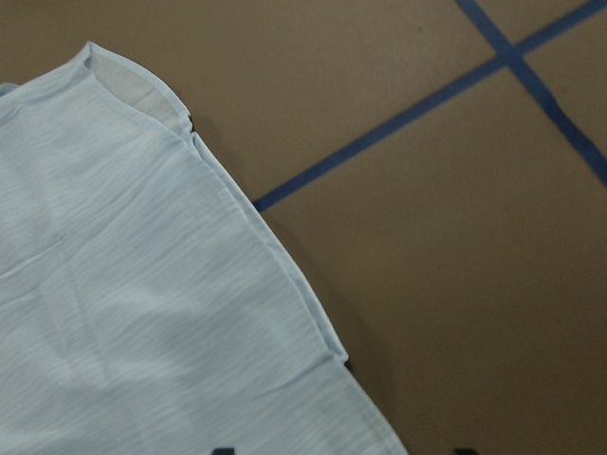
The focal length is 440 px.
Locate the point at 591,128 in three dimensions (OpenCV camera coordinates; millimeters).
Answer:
(162, -55, 247)

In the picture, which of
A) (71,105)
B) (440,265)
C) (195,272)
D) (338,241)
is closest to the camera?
(440,265)

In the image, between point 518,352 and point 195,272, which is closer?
point 518,352

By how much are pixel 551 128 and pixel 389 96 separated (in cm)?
9.9

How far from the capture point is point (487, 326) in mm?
242

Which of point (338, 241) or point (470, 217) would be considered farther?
point (338, 241)

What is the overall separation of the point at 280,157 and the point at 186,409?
18.0 centimetres

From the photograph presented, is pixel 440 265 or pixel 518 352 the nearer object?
pixel 518 352

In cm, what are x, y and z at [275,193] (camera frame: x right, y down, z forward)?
(-2.0, -2.2, 30.4)

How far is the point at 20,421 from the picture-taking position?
33.0 centimetres

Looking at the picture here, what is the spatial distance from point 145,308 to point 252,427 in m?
0.114

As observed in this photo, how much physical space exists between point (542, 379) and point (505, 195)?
3.99 inches

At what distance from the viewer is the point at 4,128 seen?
1.362 feet

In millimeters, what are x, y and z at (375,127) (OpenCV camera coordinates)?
(47, -65, 290)

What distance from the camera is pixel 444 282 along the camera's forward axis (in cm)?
25.4

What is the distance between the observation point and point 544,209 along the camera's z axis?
0.245 m

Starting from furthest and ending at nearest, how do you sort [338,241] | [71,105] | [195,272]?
[71,105] > [195,272] > [338,241]

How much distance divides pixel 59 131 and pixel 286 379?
0.981ft

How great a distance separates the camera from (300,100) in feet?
1.030

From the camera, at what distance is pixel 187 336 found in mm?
298

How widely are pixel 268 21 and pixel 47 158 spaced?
227mm

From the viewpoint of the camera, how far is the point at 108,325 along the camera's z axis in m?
0.323

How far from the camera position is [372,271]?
27.0 cm
